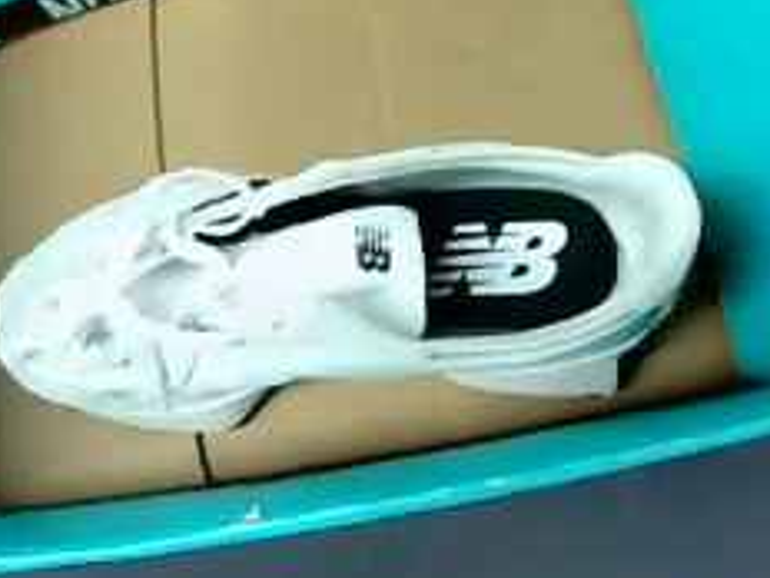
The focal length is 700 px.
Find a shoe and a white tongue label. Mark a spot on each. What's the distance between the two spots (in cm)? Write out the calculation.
Shoe: at (496, 267), depth ≈ 26.9 cm
White tongue label: at (363, 260), depth ≈ 22.9 cm
Gap in the image plane ≈ 4.7 cm
Depth gap = 26.9 − 22.9 = 4.0 cm
Distance = √(gap in the image plane² + depth gap²) = √(4.7² + 4.0²) = 6.2 cm
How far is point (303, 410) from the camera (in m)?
0.309
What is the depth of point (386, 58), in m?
0.322
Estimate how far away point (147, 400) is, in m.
0.259
